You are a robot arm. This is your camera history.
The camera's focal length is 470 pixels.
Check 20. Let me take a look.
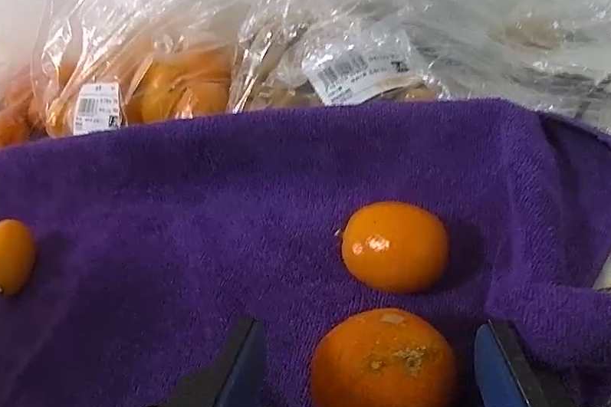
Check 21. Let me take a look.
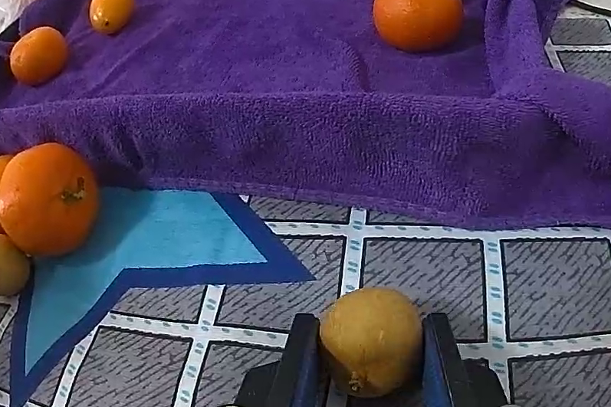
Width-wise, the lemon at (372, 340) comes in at 2.4 cm.
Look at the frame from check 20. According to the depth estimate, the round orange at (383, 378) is 11.6 cm from the camera.
